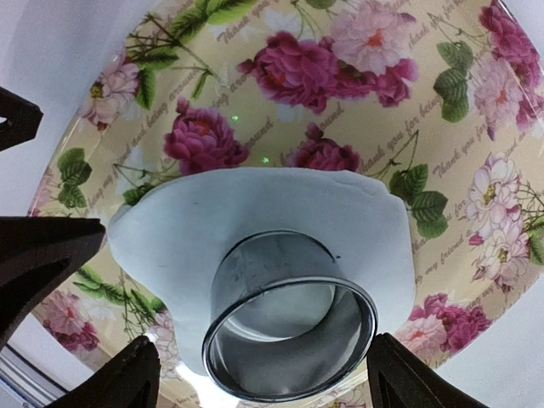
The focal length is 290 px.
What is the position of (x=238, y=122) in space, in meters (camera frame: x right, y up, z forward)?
(-0.011, 0.033, 0.114)

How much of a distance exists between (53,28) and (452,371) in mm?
317

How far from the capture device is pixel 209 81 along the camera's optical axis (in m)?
0.111

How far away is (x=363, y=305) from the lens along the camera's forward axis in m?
0.094

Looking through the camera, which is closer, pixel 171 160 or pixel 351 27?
pixel 351 27

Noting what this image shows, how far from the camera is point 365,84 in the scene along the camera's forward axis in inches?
4.15

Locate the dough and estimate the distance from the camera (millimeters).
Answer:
[255,217], 117 millimeters

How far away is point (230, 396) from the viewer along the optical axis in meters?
0.159

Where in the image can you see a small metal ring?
(289, 336)

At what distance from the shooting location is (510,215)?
0.113 metres

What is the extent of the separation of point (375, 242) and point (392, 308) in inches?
1.51

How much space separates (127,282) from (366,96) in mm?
146

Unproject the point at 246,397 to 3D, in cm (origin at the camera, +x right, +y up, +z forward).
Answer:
(-0.8, -7.7, 10.0)

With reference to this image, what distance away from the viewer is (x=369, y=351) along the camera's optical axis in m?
0.092

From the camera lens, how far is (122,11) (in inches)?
4.19

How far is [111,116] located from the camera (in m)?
0.118

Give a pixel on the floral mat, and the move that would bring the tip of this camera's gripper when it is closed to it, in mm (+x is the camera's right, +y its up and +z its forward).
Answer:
(357, 127), offset (34, 82, 16)

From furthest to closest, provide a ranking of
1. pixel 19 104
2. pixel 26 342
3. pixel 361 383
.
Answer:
pixel 26 342 > pixel 361 383 > pixel 19 104

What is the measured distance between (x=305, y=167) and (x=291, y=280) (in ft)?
0.155
